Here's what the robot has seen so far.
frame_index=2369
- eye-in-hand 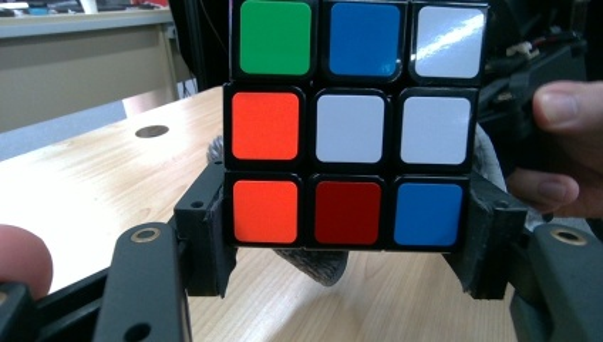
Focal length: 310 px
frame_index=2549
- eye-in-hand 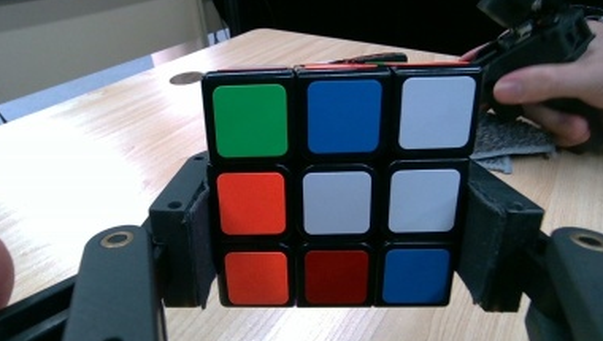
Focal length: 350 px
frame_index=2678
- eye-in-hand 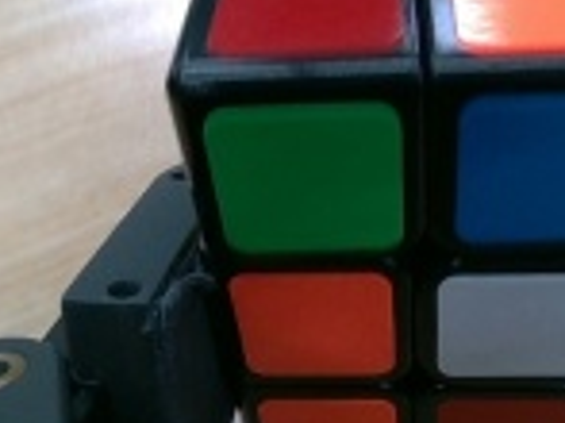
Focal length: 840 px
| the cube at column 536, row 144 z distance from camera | 61 mm. |
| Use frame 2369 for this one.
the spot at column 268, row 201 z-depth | 79 mm. |
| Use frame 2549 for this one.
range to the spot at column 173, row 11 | 1678 mm. |
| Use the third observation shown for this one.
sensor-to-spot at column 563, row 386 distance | 78 mm. |
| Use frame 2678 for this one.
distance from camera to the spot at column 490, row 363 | 77 mm. |
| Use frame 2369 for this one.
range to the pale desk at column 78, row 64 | 1411 mm. |
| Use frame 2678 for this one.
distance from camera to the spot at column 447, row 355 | 77 mm. |
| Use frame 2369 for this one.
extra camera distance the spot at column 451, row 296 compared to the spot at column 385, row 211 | 149 mm. |
